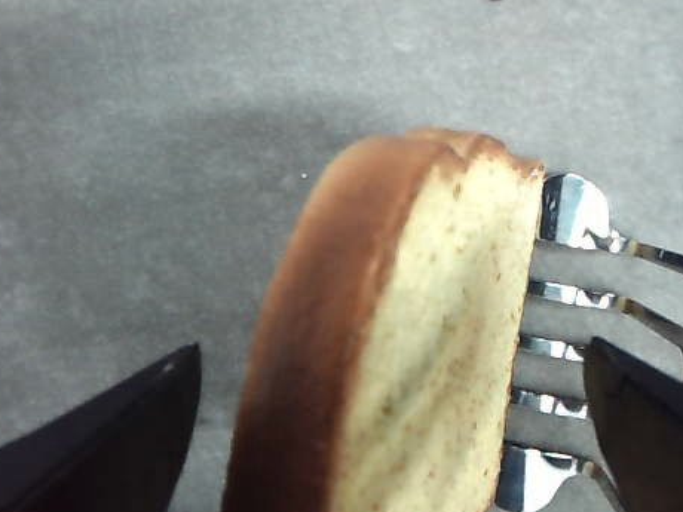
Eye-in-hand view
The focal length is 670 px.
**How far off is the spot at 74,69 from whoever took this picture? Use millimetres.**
~257 millimetres

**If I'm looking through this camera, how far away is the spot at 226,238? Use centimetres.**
~25.1 centimetres

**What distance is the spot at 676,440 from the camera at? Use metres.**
~0.098 metres

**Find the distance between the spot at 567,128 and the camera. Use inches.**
~8.7 inches

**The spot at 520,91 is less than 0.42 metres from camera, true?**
yes

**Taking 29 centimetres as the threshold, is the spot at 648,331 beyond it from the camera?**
no

